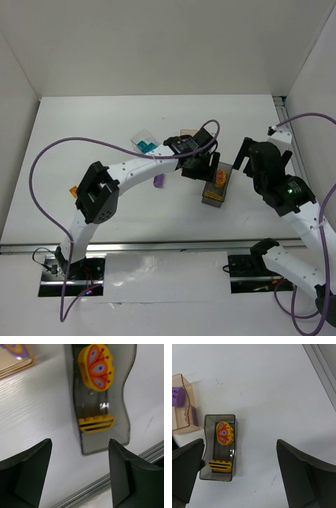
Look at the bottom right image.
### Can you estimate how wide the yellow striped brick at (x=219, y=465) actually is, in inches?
Around 1.1 inches, I'd say.

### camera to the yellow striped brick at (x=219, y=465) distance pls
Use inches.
About 13.6 inches.

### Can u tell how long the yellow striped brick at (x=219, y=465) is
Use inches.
Best guess, 2.3 inches.

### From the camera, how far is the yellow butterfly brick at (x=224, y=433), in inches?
Its depth is about 14.1 inches.

